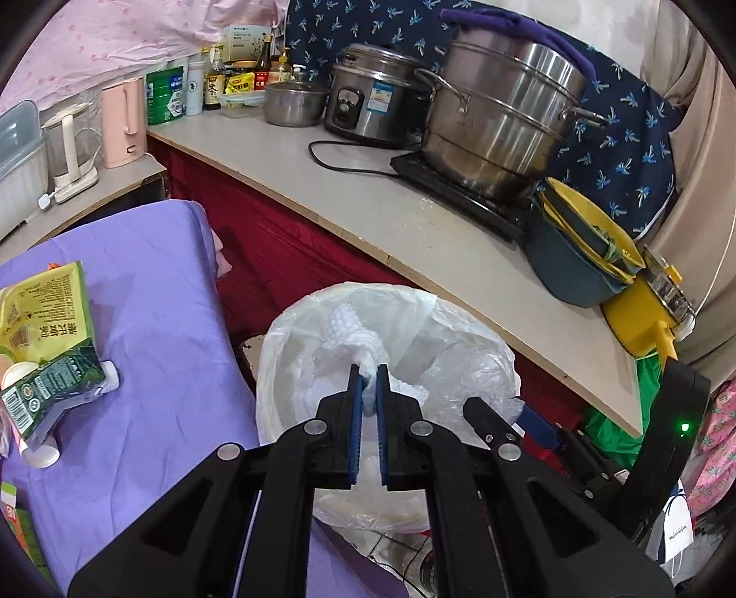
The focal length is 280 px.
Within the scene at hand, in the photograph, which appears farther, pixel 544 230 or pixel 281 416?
pixel 544 230

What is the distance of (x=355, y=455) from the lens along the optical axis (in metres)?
0.068

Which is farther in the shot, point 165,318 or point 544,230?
point 544,230

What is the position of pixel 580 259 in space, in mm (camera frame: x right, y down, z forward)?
(305, -58, 324)

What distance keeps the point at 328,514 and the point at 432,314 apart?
24.2 centimetres

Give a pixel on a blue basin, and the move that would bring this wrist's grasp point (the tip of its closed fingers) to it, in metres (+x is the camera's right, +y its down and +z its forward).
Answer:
(575,272), offset (0.312, -0.075, 0.214)

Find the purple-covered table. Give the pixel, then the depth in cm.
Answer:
(152, 276), 27.5 cm

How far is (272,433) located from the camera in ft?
0.608

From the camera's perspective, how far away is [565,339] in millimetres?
333

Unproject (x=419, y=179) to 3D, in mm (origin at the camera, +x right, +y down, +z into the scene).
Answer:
(92, -218, 478)

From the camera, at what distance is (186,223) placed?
1.163 ft

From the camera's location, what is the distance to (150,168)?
0.490 m

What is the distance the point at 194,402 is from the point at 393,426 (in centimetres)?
21.4

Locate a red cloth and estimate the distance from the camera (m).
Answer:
(276, 249), 0.595 m

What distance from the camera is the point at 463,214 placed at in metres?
0.489

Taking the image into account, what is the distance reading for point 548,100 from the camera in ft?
0.976

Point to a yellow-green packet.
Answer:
[42, 304]

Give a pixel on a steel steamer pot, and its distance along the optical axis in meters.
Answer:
(502, 120), 0.349 meters

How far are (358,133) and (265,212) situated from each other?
30.2 cm

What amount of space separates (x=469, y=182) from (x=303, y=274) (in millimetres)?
386

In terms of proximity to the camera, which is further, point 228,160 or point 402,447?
point 228,160

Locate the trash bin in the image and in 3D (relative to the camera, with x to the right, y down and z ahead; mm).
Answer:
(285,331), at (-75, 30, 247)

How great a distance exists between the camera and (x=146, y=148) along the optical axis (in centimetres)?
54.6
